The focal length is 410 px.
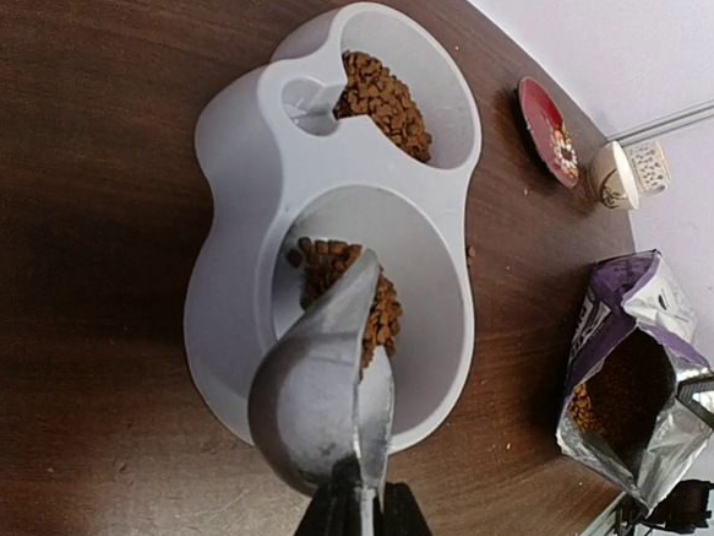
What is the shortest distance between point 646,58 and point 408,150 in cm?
67.1

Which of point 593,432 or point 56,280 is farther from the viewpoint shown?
point 593,432

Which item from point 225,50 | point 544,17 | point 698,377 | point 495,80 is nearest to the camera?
point 225,50

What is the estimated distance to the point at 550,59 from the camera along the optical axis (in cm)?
62.0

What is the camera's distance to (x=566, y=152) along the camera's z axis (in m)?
0.522

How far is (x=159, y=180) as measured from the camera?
0.187 m

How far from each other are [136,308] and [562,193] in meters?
0.523

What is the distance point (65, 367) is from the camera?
143 millimetres

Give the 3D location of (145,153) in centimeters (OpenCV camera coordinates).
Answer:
(-10.6, -5.8, 18.4)

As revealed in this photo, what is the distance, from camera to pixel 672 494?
459mm

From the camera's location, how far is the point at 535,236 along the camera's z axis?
422 millimetres

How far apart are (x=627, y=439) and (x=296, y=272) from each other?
39.7 cm

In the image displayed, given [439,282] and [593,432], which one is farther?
[593,432]

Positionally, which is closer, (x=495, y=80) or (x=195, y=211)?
(x=195, y=211)

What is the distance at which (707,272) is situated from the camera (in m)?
0.651

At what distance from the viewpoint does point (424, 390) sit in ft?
0.713

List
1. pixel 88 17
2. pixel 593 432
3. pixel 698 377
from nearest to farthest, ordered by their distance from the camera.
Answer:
pixel 88 17
pixel 698 377
pixel 593 432

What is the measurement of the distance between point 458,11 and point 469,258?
0.342 m

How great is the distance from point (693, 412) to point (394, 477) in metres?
0.259

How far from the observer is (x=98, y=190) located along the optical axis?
16.6 centimetres

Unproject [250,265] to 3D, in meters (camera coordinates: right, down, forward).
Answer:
(-0.042, -0.001, 0.159)

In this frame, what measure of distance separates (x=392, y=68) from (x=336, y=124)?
129 mm

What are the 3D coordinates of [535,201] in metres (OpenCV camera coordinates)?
(0.205, -0.078, 0.441)
